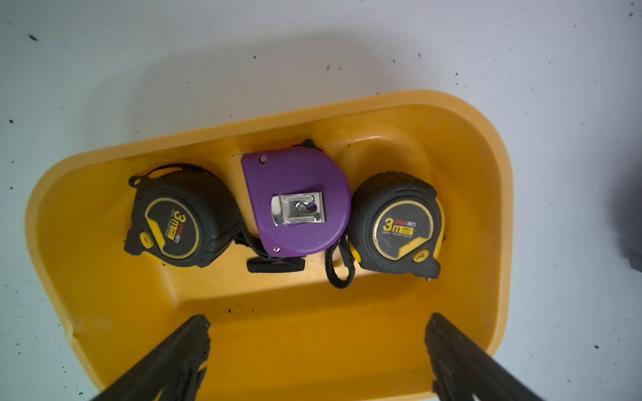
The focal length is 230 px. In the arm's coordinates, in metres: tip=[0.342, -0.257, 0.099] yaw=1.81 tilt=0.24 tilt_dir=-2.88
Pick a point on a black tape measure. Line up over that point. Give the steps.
Black tape measure: at (395, 226)
Spot straight below the gripper: (317, 256)
Gap right in the image ≈ 0.049 m
Gap up in the image ≈ 0.023 m
Image right, in the arm's axes = (cos(yaw), sin(yaw)) = (cos(1.81), sin(1.81)) = (-0.237, 0.972)
Image up, in the arm's axes = (-sin(yaw), cos(yaw)) = (-0.972, -0.237)
Move = gap right * image right + gap up * image up = 0.049 * (-0.237, 0.972) + 0.023 * (-0.972, -0.237) = (-0.034, 0.042) m
Goal = tip + move = (0.342, -0.257) + (-0.034, 0.042) = (0.308, -0.215) m
Distance to move = sqrt((-0.034)^2 + 0.042^2) = 0.054 m
Lined up to begin with (within 0.02 m)? 0.054 >= 0.02, so no
